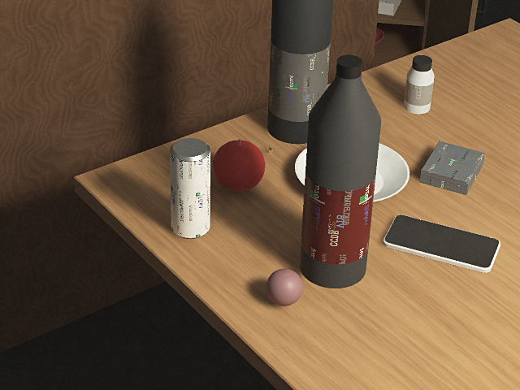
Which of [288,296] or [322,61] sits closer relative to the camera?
[288,296]

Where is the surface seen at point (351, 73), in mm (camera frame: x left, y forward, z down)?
(-107, 1419, -142)

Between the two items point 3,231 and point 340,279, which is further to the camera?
point 3,231

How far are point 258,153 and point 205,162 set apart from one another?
149 mm

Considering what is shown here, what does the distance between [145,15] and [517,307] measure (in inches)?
36.50

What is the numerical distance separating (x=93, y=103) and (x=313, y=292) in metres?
0.78

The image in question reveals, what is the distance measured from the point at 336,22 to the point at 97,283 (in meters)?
0.71

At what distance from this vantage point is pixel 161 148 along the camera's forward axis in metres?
1.82

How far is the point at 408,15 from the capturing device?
3199 mm

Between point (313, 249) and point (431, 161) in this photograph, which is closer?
point (313, 249)

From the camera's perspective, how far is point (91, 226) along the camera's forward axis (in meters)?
2.33

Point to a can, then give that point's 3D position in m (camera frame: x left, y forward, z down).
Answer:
[190, 188], at (0.091, 1.594, -0.009)

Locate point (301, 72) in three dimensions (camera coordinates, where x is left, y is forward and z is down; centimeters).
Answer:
(-6.1, 177.2, -17.8)

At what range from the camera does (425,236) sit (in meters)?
1.66

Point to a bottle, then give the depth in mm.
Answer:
[340,179], 1473 mm

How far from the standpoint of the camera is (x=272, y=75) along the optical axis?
180.3 cm

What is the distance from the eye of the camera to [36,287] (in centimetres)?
232.5

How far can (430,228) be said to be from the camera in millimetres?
1669

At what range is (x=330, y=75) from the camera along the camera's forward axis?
2.53m
